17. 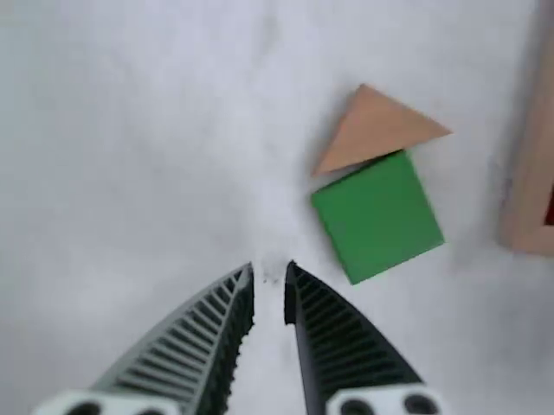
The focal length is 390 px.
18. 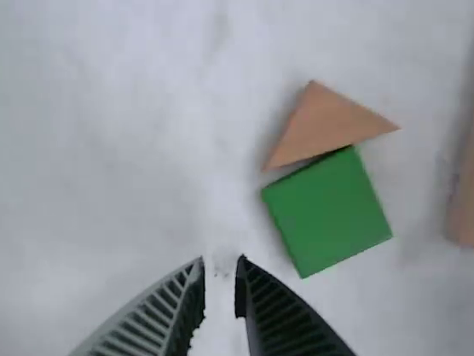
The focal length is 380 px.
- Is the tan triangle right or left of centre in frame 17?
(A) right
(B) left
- (A)
